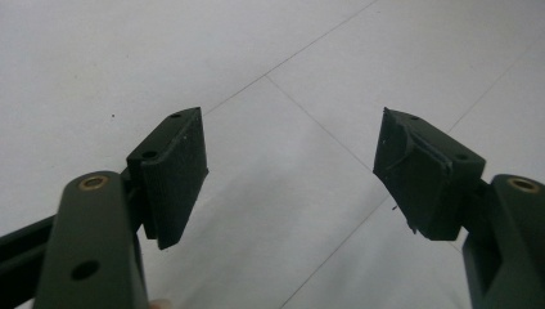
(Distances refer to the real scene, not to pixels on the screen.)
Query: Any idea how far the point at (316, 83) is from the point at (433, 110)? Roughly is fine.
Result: My estimate is 0.07 meters.
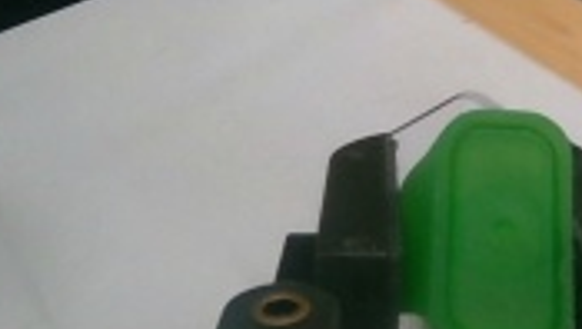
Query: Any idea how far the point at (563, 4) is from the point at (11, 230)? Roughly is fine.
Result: My estimate is 0.38 meters.
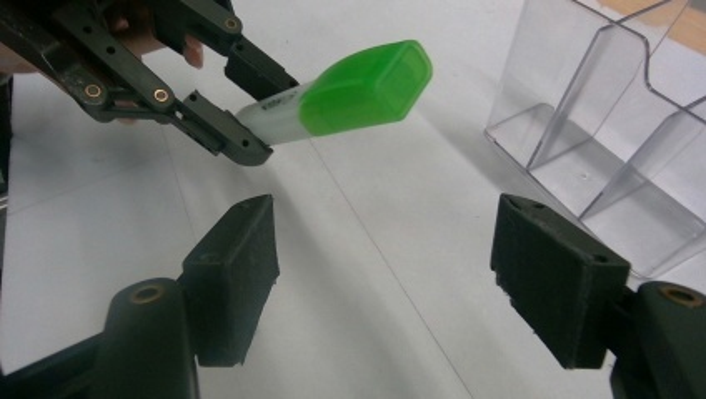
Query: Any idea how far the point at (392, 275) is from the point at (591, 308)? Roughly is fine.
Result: My estimate is 0.13 meters.
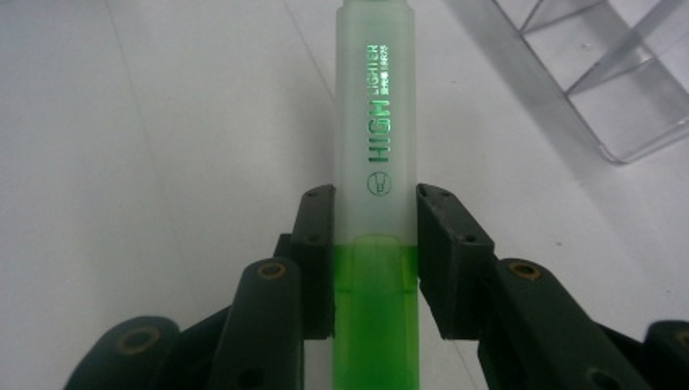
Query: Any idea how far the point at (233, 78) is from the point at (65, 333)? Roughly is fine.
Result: My estimate is 0.13 meters.
